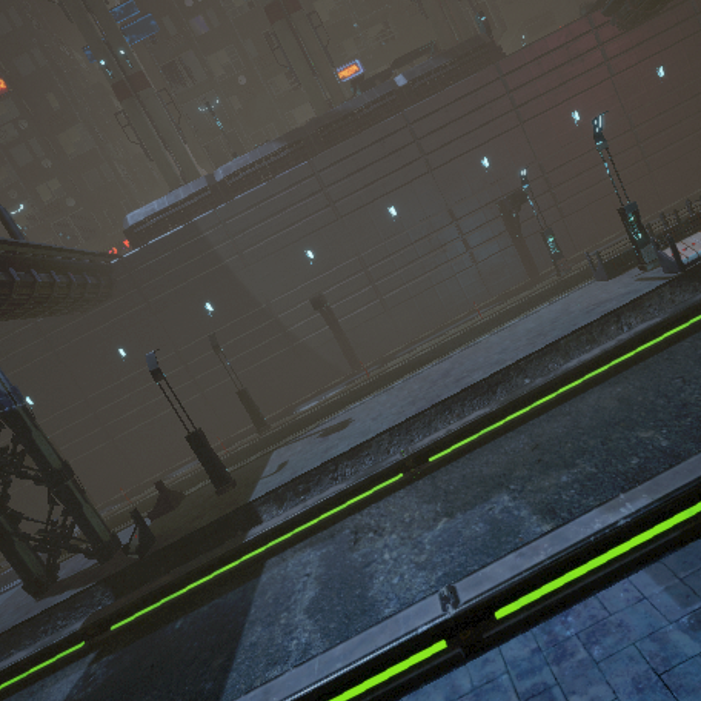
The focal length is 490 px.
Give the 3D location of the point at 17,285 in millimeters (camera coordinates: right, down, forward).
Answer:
(-12994, -2548, 20900)

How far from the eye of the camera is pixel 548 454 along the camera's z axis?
10966 mm

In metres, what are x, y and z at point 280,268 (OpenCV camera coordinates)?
(-3.94, -4.78, 29.44)

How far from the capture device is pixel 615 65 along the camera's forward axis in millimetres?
27527

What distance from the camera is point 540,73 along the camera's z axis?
27658 millimetres

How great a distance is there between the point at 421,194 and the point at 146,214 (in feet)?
52.2

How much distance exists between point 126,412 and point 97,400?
1708 mm

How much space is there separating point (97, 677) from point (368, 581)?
7.64 m

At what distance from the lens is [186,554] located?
15.7 m

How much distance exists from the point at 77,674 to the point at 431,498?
33.5 feet

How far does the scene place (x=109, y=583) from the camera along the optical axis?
15996mm

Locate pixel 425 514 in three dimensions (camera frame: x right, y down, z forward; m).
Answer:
(1.80, 3.87, 11.42)

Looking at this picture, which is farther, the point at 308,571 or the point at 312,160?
the point at 312,160

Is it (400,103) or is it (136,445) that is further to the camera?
(136,445)

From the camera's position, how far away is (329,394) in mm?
26527

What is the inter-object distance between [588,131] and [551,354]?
799 inches

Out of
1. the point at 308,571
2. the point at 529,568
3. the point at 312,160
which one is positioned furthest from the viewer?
the point at 312,160

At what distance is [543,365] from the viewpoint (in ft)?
48.6

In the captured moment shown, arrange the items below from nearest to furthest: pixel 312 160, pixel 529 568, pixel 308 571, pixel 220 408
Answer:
pixel 529 568 < pixel 308 571 < pixel 312 160 < pixel 220 408

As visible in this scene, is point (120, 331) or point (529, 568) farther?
point (120, 331)

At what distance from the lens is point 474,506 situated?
10578 millimetres

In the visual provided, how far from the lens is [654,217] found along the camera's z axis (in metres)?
27.1

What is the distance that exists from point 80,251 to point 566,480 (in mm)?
24987
